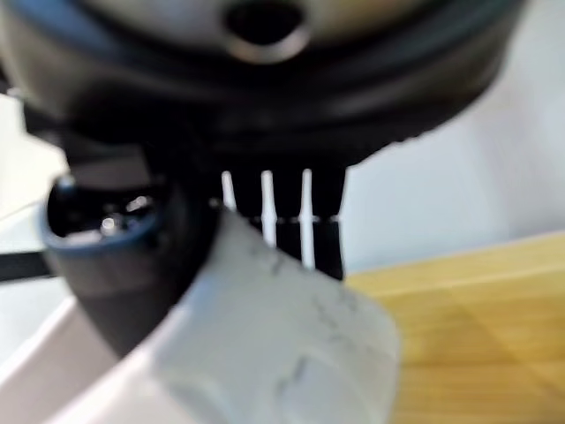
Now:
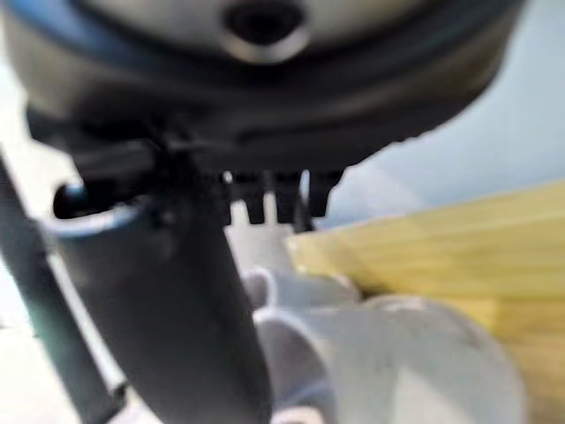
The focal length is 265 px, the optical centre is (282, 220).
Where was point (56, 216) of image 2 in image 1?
on the gripper
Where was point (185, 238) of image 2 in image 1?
on the gripper
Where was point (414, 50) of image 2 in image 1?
on the gripper
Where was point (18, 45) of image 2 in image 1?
on the gripper
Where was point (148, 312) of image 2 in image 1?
on the gripper
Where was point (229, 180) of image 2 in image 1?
on the gripper
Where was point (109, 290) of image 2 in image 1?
on the gripper
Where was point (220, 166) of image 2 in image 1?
on the gripper
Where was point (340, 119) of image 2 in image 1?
on the gripper
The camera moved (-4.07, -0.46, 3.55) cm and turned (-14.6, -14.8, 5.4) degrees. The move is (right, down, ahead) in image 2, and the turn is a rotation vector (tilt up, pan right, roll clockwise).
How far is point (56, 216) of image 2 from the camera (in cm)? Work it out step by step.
Same point in image 1: it moves with the camera, so can't triangulate
Estimated depth ~ 5.7 cm
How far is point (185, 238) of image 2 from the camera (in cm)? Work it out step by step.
Same point in image 1: it moves with the camera, so can't triangulate
Estimated depth ~ 6.3 cm
